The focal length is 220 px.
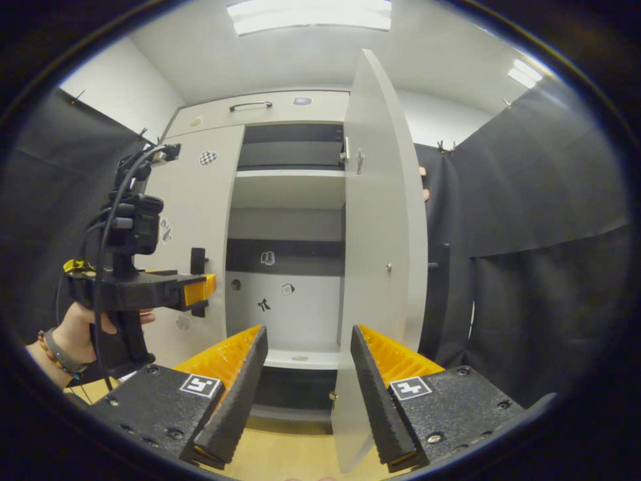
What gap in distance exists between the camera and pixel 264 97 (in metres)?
0.446

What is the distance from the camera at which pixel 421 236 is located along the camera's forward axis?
0.137 m

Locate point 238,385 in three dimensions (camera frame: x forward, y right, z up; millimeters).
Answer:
(70, -36, -74)

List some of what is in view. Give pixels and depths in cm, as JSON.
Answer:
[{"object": "open door", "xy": [379, 220], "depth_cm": 20.5}]

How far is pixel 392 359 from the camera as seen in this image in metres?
0.096

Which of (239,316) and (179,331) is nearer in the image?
(179,331)

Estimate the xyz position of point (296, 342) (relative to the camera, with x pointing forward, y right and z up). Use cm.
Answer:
(61.8, -7.3, -37.3)

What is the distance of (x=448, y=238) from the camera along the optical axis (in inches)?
37.19

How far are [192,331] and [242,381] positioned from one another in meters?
0.377

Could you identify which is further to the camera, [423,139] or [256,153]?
[423,139]

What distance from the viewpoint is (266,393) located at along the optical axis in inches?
18.67

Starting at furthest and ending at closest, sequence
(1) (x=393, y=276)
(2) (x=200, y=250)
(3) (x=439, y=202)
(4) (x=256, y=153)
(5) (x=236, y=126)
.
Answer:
(3) (x=439, y=202) → (4) (x=256, y=153) → (5) (x=236, y=126) → (2) (x=200, y=250) → (1) (x=393, y=276)

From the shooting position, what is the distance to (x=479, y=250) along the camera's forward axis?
0.862m

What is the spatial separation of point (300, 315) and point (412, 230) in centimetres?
59.3

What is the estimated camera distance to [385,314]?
0.550 ft

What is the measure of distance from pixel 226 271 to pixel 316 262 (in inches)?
12.16

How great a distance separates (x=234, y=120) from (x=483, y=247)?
1159mm

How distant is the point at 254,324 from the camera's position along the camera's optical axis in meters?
0.636
